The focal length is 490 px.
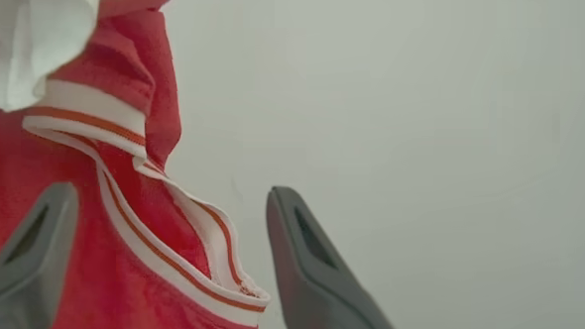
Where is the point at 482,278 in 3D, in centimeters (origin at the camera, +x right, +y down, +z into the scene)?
(20.5, 12.8, 60.1)

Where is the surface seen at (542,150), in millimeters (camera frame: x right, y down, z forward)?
(237, -14, 539)

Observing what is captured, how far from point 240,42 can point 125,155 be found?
44.7cm

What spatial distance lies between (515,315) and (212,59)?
18.01 inches

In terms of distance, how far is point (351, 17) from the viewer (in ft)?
1.805

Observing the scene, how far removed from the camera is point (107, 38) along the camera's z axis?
6.19 inches

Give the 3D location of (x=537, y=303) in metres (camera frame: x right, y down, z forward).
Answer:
(0.258, 0.151, 0.591)

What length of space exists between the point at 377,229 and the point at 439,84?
183mm

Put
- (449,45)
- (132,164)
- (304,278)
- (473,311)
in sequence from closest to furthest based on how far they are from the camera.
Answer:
(304,278) → (132,164) → (449,45) → (473,311)

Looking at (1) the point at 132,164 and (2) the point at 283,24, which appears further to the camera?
(2) the point at 283,24

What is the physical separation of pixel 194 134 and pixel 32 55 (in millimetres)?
528

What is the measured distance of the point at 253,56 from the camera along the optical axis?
59.6 cm

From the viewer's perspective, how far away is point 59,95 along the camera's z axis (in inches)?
6.03

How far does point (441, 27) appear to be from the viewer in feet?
1.736

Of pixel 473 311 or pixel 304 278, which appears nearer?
pixel 304 278

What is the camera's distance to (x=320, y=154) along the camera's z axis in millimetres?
611

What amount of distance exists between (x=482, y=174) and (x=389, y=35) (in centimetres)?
17.6

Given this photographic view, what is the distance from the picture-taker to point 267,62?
1.951ft

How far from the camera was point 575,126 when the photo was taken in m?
0.524

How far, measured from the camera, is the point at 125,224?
7.17 inches

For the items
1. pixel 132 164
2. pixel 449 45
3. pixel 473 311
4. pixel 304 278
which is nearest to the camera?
pixel 304 278

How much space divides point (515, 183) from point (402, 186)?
0.108 m
